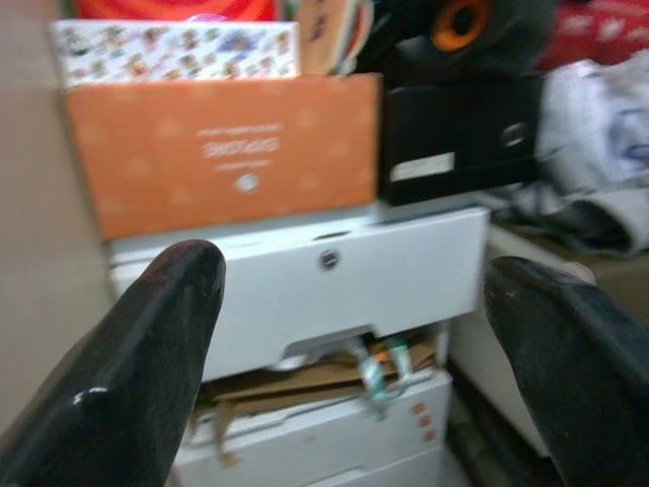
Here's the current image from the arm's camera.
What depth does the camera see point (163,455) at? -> I'd estimate 70 millimeters.
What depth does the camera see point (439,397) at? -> I'd estimate 646 millimeters.
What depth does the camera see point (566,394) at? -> I'd estimate 71 millimeters.
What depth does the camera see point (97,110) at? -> I'd estimate 330 millimeters.
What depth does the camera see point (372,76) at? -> I'd estimate 395 millimeters.
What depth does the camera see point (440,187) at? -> I'd estimate 446 millimeters.
